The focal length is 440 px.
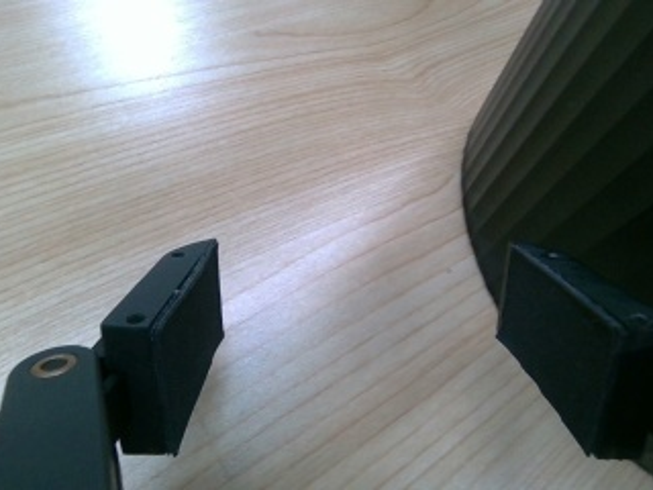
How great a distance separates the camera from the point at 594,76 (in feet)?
0.33

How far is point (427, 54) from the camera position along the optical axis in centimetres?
20.1

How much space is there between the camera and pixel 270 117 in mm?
164

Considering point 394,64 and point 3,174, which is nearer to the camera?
point 3,174

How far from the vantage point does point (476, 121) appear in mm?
167

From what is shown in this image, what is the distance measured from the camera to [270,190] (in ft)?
0.49

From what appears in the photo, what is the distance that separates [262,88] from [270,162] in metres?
0.04

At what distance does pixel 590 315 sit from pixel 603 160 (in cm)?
4.7

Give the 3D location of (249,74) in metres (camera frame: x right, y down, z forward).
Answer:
(-0.030, -0.067, 0.173)

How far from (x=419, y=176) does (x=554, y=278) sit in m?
0.09

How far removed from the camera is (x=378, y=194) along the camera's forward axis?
0.514 ft

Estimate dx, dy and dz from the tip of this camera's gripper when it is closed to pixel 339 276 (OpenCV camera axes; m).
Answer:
(-0.004, 0.002, 0.025)

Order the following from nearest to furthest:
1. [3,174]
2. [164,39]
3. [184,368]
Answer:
1. [184,368]
2. [3,174]
3. [164,39]

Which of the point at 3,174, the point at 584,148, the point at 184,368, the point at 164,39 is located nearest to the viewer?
the point at 184,368

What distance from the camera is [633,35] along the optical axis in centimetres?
9.1

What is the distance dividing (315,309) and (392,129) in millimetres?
82

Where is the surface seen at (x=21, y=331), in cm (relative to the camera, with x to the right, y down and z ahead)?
(-7.9, 2.2, 11.3)

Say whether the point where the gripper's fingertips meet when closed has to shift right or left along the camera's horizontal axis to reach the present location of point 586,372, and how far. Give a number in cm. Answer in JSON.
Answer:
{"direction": "right", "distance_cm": 3.4}

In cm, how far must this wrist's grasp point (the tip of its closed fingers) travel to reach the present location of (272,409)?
4.2

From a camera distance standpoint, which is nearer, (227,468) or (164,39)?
(227,468)

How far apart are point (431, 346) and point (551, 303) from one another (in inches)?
2.23

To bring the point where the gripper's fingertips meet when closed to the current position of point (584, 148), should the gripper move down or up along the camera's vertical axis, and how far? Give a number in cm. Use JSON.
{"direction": "up", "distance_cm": 3.1}

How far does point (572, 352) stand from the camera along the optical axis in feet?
0.25

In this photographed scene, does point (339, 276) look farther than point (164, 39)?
No

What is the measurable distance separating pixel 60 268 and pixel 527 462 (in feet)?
0.46

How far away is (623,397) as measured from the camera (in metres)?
0.07

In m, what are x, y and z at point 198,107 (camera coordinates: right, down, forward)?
(-0.046, -0.050, 0.160)
